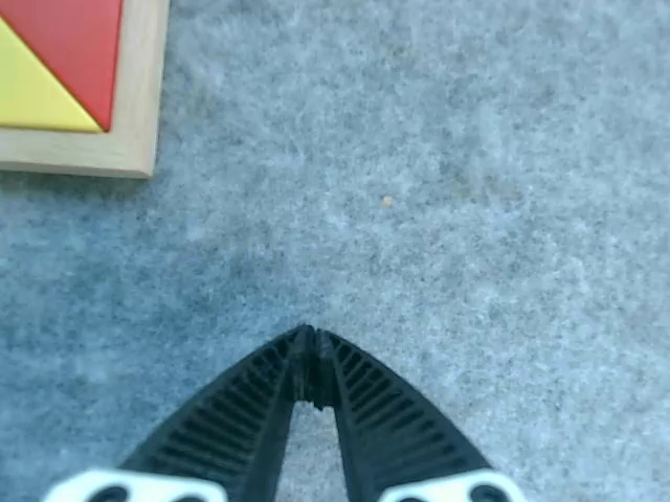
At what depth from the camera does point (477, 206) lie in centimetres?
14.1

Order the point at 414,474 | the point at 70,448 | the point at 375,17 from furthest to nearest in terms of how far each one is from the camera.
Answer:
the point at 375,17 > the point at 70,448 > the point at 414,474

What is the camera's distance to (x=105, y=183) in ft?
0.430

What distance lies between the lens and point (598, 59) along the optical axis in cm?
15.0

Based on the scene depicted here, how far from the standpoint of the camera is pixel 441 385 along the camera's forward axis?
134 mm

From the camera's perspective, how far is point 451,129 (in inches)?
5.61

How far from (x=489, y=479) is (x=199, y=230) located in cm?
9.5

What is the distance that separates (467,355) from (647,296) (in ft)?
0.191

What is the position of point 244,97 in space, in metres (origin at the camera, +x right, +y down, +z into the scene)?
(-0.030, -0.045, 0.137)

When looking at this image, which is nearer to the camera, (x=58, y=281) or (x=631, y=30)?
(x=58, y=281)

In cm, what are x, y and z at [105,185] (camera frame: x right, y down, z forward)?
(-6.7, -1.8, 13.1)

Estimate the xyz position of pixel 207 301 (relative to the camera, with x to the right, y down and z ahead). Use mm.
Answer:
(-38, 14, 130)

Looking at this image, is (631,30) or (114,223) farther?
(631,30)

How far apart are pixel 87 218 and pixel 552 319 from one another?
0.135 metres

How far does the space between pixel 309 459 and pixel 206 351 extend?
0.132ft

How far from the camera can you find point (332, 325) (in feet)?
0.435

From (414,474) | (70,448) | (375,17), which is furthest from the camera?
(375,17)

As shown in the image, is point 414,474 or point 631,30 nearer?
point 414,474

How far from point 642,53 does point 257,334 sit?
0.489 ft

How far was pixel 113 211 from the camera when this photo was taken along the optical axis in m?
0.130

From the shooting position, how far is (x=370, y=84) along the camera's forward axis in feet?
0.464

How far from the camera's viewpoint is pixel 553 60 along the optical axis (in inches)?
5.83

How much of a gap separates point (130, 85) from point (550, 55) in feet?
0.406
